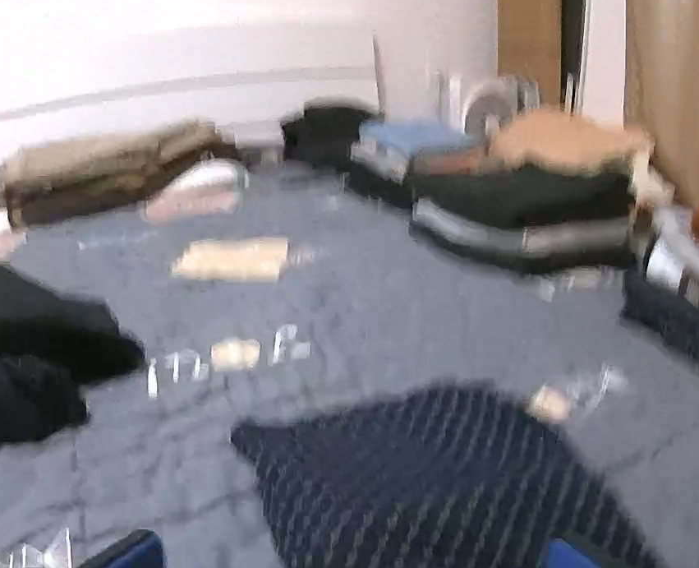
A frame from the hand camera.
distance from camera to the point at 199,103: 180 cm
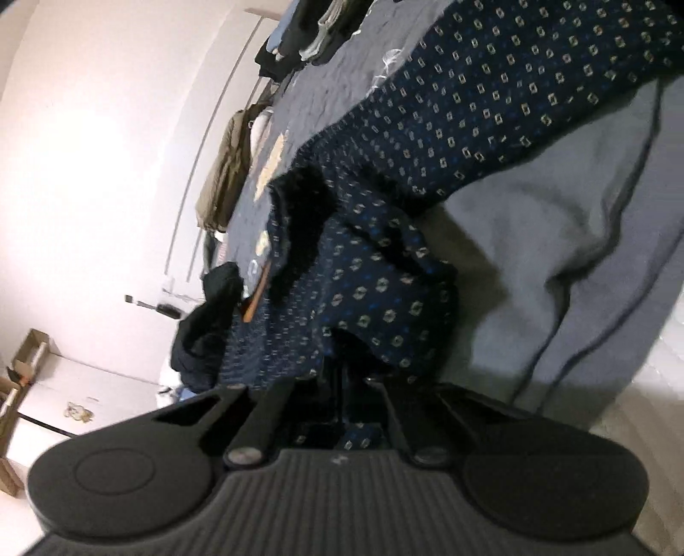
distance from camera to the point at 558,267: 10 cm
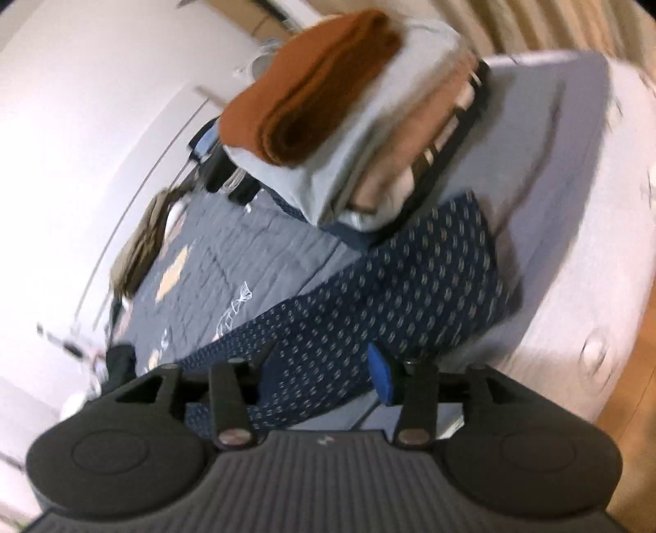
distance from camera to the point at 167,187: 160 cm
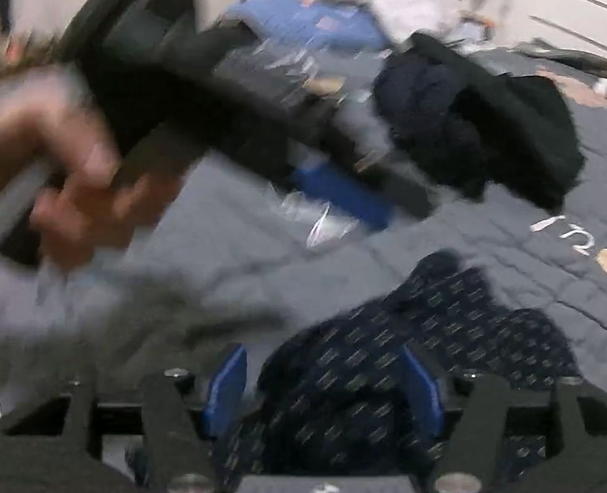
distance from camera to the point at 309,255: 39 cm
